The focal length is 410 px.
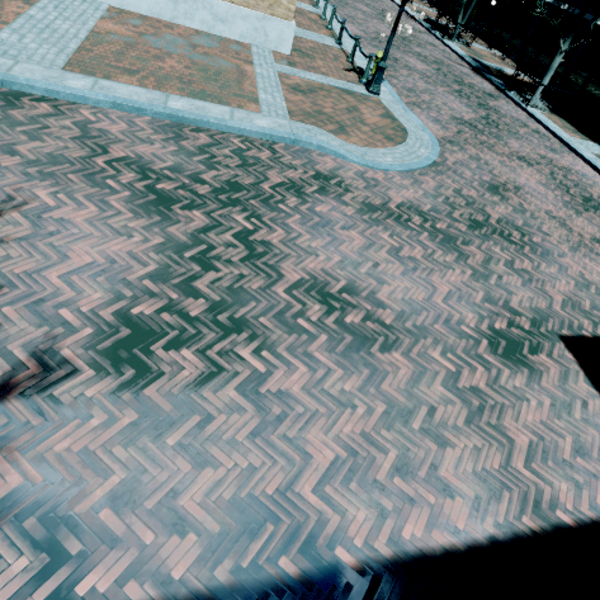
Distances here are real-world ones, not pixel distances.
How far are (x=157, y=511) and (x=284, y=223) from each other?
4290mm

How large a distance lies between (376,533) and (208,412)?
74.4 inches

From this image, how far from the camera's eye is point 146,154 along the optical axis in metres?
6.88

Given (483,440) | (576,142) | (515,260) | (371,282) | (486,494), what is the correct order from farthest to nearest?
(576,142) > (515,260) > (371,282) > (483,440) > (486,494)

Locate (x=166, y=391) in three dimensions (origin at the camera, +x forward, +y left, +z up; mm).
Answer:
(4162, 1268, -874)

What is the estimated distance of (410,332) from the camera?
548 cm

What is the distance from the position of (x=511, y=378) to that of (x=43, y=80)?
908cm

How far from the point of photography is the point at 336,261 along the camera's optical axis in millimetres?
6152

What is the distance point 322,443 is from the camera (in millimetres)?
4138

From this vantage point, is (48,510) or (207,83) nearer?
(48,510)

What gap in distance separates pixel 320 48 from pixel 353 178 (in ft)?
28.3

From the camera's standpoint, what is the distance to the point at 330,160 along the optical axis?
842 cm

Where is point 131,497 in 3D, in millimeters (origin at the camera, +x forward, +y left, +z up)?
(3495, 1321, -1567)

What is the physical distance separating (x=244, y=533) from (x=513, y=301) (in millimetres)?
5434

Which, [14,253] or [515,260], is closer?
[14,253]

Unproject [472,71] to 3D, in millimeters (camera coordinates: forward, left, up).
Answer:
(19313, -8835, 11683)

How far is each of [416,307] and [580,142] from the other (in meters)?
14.4

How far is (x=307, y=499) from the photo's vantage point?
12.3 feet

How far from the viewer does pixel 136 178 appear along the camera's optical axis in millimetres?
6370

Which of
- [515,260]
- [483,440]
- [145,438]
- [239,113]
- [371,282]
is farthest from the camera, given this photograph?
[239,113]

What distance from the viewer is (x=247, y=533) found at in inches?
137

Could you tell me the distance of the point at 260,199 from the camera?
6793mm

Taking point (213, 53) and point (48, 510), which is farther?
point (213, 53)
